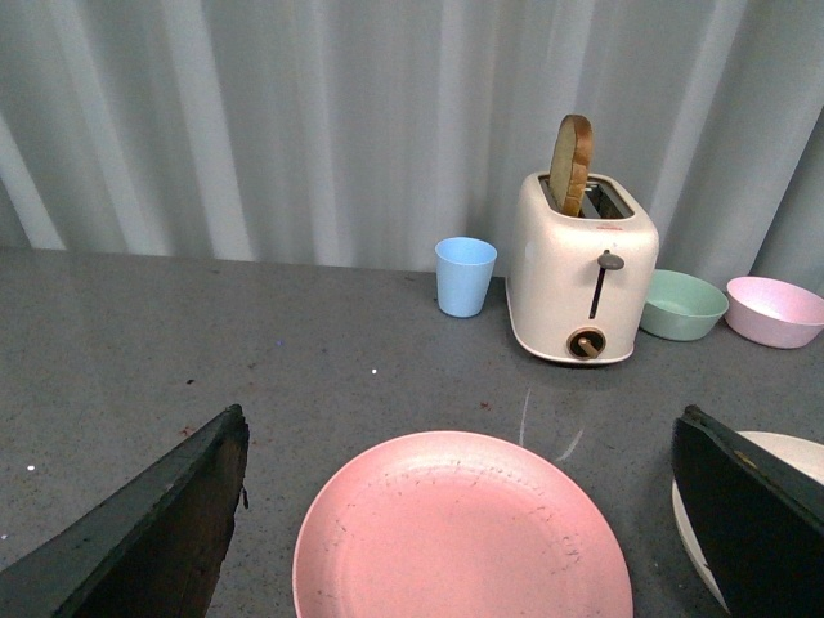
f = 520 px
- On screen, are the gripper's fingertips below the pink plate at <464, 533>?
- No.
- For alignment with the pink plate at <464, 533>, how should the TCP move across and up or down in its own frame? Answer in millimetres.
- It's 32 millimetres right and 272 millimetres down in the gripper's frame.
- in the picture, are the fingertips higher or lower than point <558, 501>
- The fingertips are higher in the picture.
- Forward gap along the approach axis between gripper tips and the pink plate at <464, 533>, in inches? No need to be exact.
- Still 7 inches.
